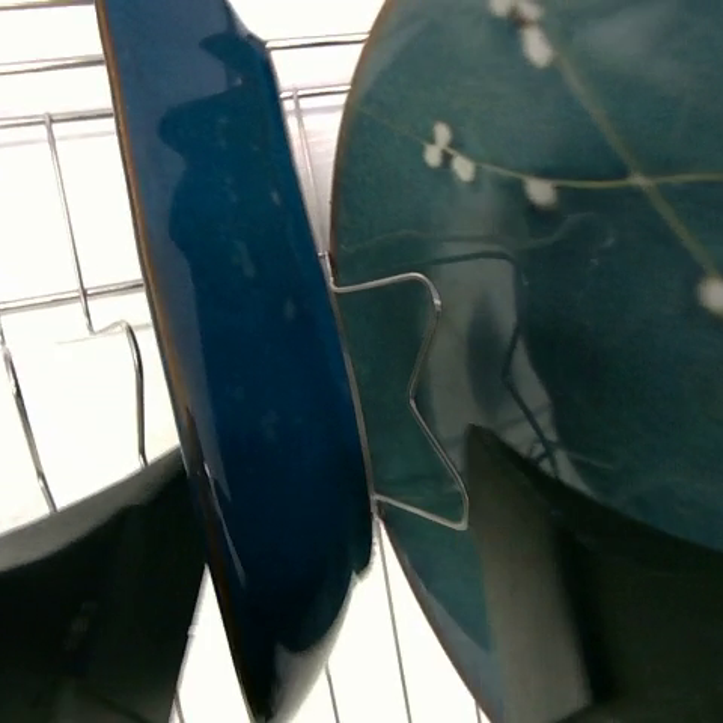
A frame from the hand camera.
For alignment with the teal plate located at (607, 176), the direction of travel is right.
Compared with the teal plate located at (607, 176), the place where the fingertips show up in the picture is lower.
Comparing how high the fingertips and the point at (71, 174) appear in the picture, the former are lower.
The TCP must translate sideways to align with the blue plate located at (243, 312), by 15 millimeters to the left.
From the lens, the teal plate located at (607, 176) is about 120 millimeters away.
